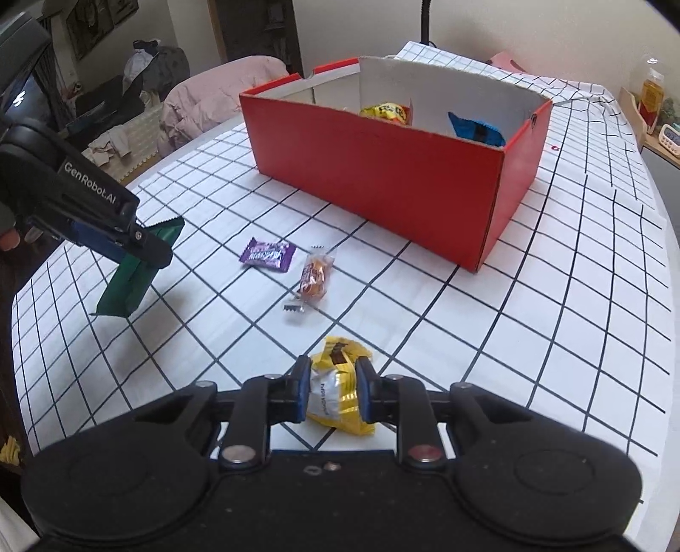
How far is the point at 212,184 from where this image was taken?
14.59 inches

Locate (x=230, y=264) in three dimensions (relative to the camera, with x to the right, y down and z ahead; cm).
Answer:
(-9.3, -2.3, 27.2)

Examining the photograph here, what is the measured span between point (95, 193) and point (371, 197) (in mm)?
209

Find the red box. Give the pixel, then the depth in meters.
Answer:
(382,177), 0.234 meters

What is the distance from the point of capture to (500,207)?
200mm

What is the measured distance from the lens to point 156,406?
0.072 meters

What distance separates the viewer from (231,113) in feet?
2.927

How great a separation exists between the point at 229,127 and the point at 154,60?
1.724 meters

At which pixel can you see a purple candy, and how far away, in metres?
[266, 254], 0.261 metres

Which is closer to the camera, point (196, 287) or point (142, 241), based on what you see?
point (142, 241)

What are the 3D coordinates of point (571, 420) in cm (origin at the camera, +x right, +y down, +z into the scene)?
(15.6, 8.6, 15.1)

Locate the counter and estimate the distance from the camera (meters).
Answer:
(551, 297), 0.213 meters

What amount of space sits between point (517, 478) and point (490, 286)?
0.677 ft

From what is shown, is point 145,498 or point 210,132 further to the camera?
point 210,132

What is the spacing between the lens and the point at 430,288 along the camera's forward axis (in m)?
0.233

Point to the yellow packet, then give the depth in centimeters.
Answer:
(338, 392), 13.6 centimeters

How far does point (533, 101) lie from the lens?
0.839 ft

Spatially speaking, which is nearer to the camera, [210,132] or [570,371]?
[570,371]

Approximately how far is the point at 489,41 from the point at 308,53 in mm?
768

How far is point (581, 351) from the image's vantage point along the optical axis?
0.179 m

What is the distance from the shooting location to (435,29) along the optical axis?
762 mm
